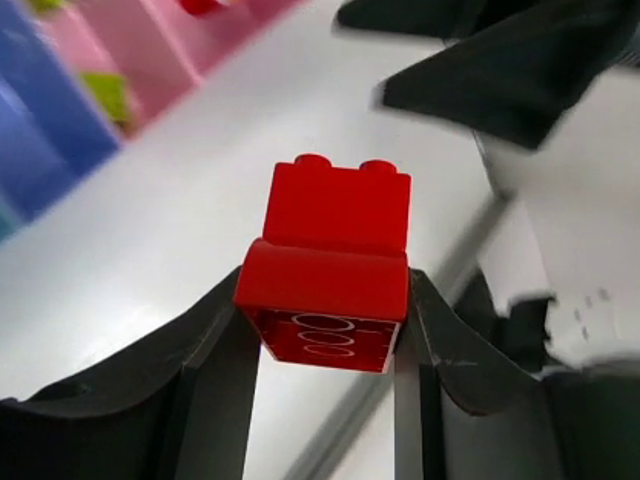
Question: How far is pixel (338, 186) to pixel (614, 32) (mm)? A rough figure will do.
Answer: 160 mm.

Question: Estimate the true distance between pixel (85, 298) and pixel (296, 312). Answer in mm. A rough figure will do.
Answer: 335 mm.

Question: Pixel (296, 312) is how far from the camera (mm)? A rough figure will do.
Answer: 114 mm.

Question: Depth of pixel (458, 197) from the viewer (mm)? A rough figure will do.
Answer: 814 mm.

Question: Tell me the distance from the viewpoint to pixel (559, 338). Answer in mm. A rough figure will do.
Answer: 641 mm.

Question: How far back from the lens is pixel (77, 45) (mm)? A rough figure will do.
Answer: 402 mm.

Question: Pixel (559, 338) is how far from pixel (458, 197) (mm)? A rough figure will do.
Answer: 248 mm.

